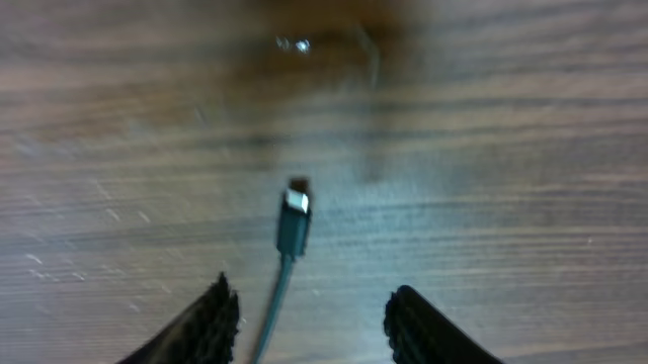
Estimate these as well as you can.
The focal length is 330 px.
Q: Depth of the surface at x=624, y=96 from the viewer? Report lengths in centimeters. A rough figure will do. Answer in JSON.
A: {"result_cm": 10}
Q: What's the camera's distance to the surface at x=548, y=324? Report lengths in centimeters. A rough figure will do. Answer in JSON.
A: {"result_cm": 15}
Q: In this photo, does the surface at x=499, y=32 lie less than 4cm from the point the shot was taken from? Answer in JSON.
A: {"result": false}
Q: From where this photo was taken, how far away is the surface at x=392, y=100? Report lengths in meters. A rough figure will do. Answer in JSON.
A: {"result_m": 0.10}
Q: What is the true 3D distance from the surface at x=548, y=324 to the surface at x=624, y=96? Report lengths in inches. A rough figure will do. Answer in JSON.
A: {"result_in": 4}
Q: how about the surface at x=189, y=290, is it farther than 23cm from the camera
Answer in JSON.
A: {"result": false}
